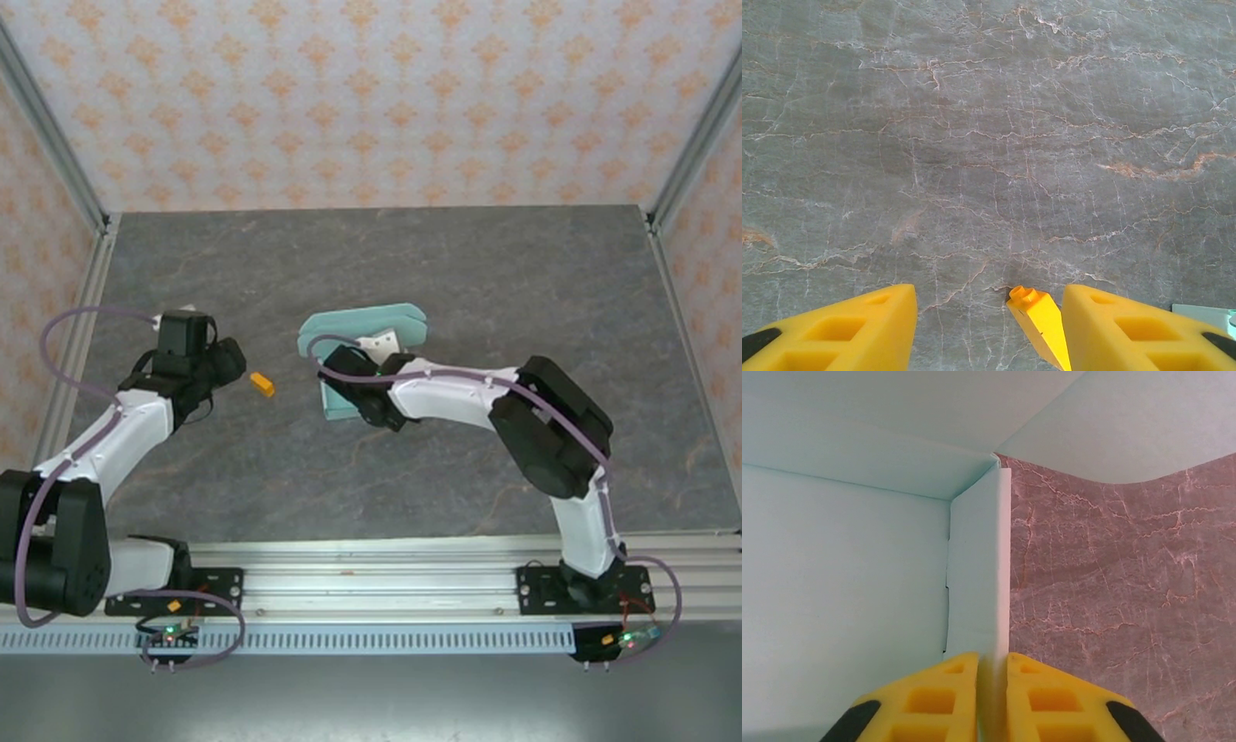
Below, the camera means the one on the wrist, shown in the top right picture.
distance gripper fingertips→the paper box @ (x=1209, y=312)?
18.5 cm.

